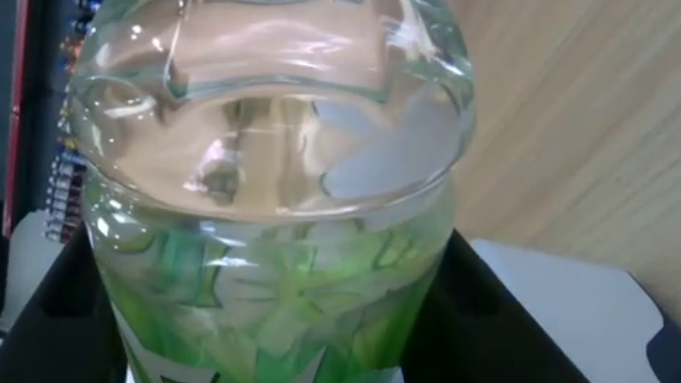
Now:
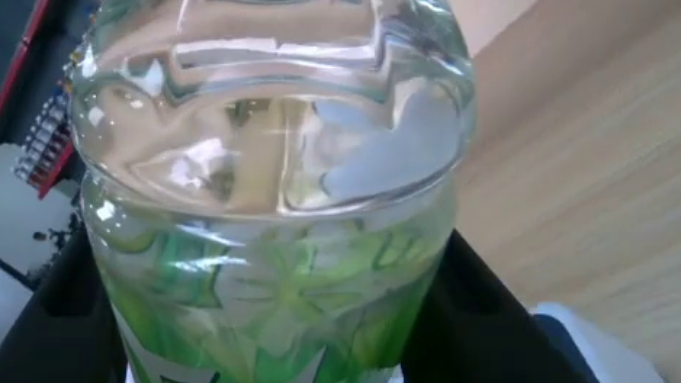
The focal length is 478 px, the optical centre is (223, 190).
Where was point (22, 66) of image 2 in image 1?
[20, 135]
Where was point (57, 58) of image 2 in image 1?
[50, 119]
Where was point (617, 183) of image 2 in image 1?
[560, 64]
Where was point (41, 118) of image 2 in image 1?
[54, 178]
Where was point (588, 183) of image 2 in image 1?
[532, 75]
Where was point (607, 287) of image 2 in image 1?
[575, 189]
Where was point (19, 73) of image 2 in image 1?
[20, 143]
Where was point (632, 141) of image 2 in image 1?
[563, 11]
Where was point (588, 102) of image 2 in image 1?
out of view
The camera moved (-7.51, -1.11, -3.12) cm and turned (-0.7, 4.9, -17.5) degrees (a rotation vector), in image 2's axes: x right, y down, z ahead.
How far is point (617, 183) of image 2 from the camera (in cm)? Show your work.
In image 1: (560, 64)
Lens distortion: small
Without the rotation = (560, 64) rotated by (0.7, -4.9, 17.5) degrees = (525, 161)
Parallax in x = 525 - 617 = -92 px
Pixels from centre = 525 - 223 = 302 px
Depth = (focal length * move right - pixels from centre * move ahead) / parallax = (478 * (-7.51) - 302 * (-3.12)) / (-92) = (-3589.78 - (-942.24)) / (-92) = -2647.54 / (-92) = 28.8 cm
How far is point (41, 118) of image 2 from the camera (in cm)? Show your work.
In image 1: (54, 178)
Lens distortion: small
Without the rotation = (54, 178) rotated by (0.7, -4.9, 17.5) degrees = (20, 113)
Parallax in x = 20 - 41 = -21 px
Pixels from centre = 20 - 223 = -203 px
Depth = (focal length * move right - pixels from centre * move ahead) / parallax = (478 * (-7.51) - (-203) * (-3.12)) / (-21) = (-3589.78 - 633.36) / (-21) = -4223.14 / (-21) = 201.1 cm
